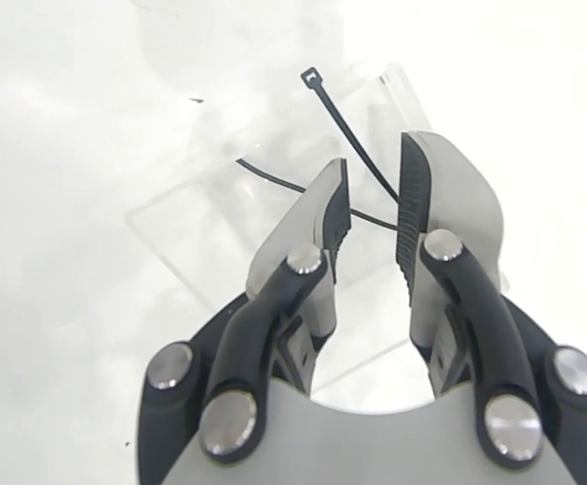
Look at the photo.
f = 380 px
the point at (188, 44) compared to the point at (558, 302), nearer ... The point at (188, 44)
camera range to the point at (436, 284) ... 8 cm
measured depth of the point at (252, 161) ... 16 cm
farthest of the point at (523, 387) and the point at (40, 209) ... The point at (40, 209)
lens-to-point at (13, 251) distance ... 18 cm
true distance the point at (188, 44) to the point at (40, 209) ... 9 cm
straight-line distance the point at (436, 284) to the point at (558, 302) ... 16 cm
